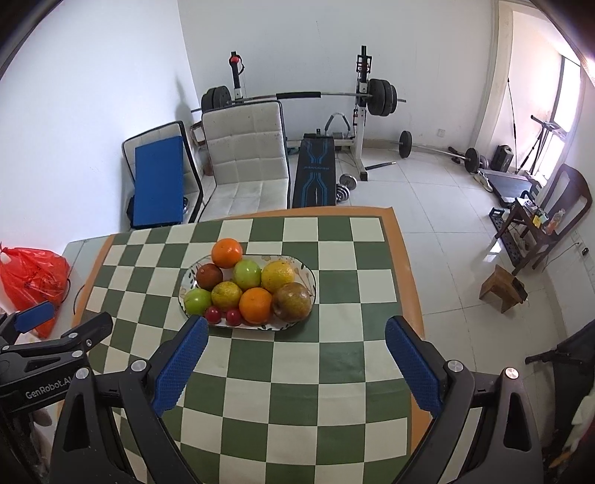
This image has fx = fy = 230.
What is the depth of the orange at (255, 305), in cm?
40.4
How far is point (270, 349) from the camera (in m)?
0.385
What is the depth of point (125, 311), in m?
0.435
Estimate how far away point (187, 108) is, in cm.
157.4
